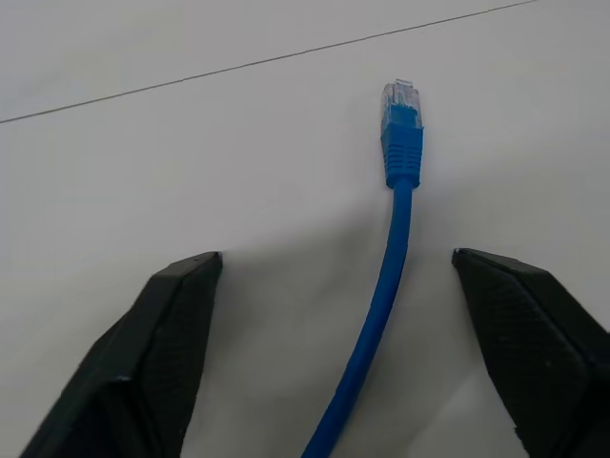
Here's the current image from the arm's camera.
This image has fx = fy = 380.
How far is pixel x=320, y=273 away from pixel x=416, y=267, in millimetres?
It comes to 26 millimetres.
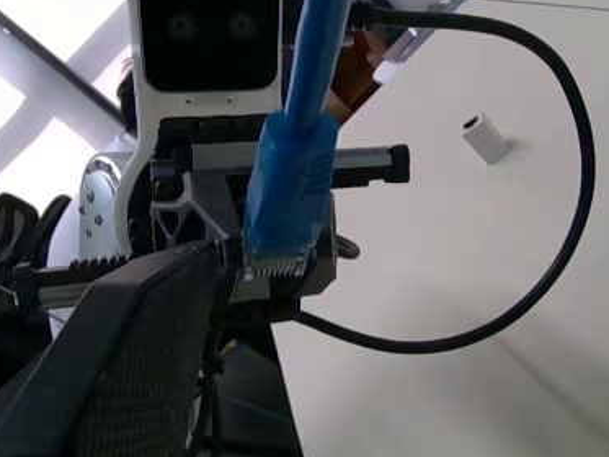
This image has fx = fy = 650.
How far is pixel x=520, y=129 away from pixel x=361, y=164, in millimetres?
It comes to 322 millimetres.
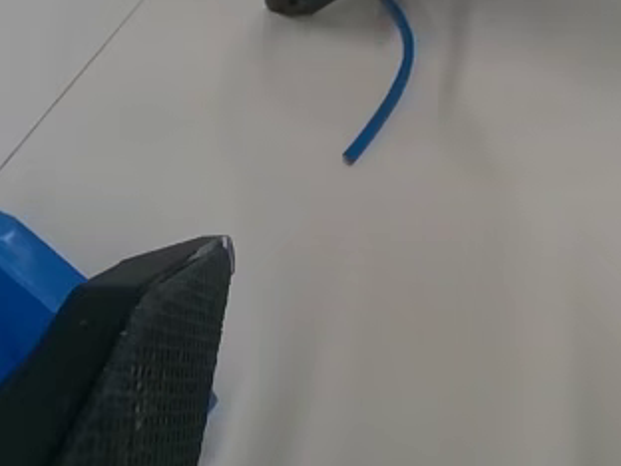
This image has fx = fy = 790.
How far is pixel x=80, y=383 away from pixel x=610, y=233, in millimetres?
It comes to 233 millimetres.
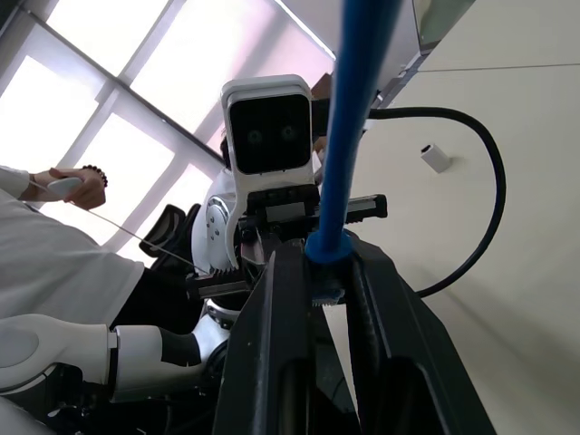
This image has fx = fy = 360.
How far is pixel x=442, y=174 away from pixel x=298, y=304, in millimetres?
It comes to 415 millimetres.
